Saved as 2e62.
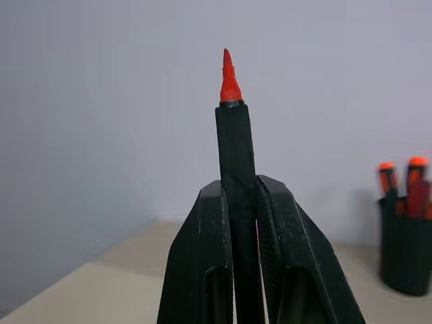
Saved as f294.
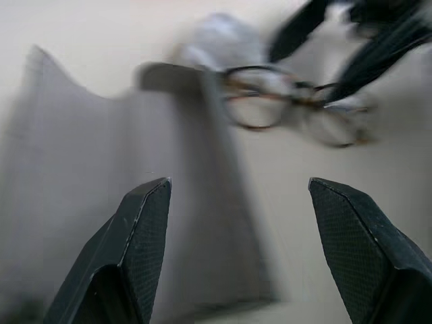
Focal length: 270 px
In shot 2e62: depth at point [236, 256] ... 9 cm
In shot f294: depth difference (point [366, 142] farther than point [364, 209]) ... 14 cm
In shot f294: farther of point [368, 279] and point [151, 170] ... point [151, 170]
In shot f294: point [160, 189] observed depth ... 9 cm
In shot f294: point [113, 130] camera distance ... 18 cm
